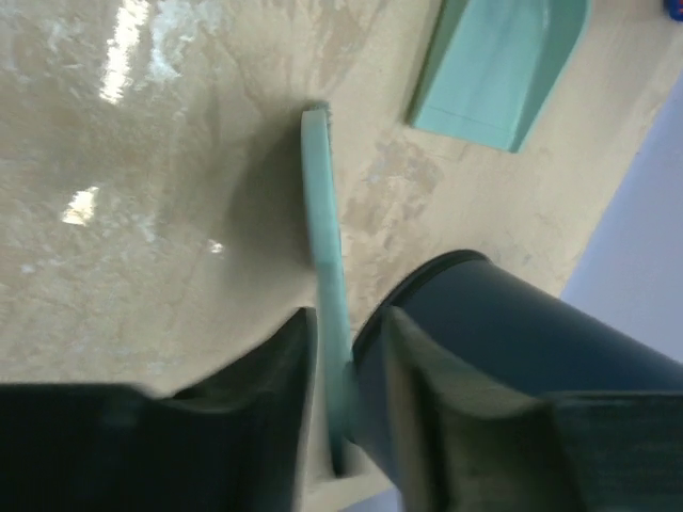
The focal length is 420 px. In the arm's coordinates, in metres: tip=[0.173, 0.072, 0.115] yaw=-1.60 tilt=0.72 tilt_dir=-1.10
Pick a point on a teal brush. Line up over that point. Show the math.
Teal brush: at (318, 181)
Where the gripper would land: (218, 208)
Offset right in the image ≈ 0.033 m
Offset up in the image ≈ 0.022 m
Image right, in the arm's axes = (cos(yaw), sin(yaw)) = (cos(-1.60), sin(-1.60)) = (-0.029, -1.000)
Image up, in the arm's axes = (-sin(yaw), cos(yaw)) = (1.000, -0.029)
Move = offset right × image right + offset up × image up = 0.033 × (-0.029, -1.000) + 0.022 × (1.000, -0.029) = (0.021, -0.034) m
New position = tip + move = (0.173, 0.072) + (0.021, -0.034) = (0.194, 0.038) m
Length of the move = √(0.021² + (-0.034)²) = 0.040 m
Lined up already (within 0.02 m)? 0.040 ≥ 0.02, so no
